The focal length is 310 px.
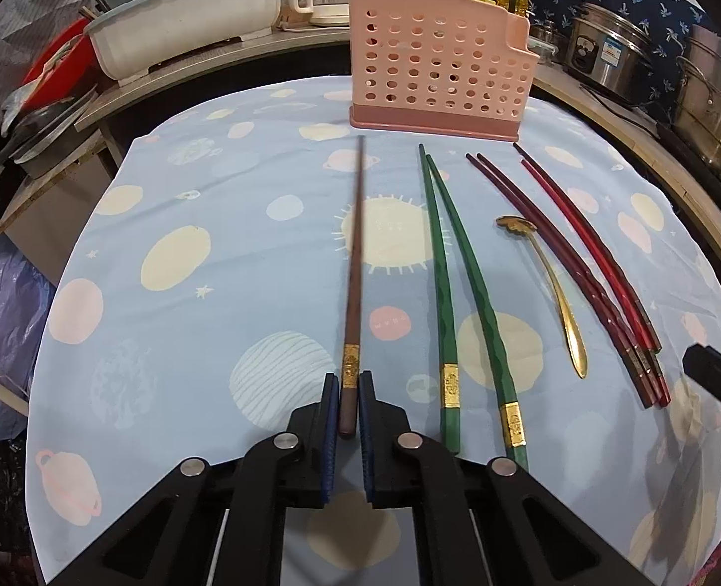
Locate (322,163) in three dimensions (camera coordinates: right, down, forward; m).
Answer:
(-0.029, -0.102, 0.224)

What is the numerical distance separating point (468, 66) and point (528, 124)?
0.506 ft

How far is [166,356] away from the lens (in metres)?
0.13

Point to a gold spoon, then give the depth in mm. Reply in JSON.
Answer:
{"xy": [558, 297], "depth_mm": 150}

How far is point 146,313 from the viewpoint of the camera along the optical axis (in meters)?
0.14

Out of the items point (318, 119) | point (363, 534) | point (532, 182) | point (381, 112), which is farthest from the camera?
point (318, 119)

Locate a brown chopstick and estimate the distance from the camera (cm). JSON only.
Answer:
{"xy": [355, 256], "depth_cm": 16.8}

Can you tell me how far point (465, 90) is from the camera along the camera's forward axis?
0.23 metres

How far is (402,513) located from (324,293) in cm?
10.9

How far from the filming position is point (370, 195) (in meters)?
0.20

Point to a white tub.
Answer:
[183,23]

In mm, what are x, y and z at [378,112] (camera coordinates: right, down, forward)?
(18, -172, 257)

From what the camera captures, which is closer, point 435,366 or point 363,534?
point 363,534

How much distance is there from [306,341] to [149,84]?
506 millimetres

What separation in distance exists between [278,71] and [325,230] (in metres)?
0.50

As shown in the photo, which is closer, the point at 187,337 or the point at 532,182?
the point at 187,337

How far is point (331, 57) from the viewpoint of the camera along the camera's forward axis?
485 millimetres

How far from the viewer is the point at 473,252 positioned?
17.0 centimetres

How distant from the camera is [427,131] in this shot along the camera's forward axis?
0.864 feet

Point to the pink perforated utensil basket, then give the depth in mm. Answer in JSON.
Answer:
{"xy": [442, 73], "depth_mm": 218}

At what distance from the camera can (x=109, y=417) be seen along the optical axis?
10.7 centimetres
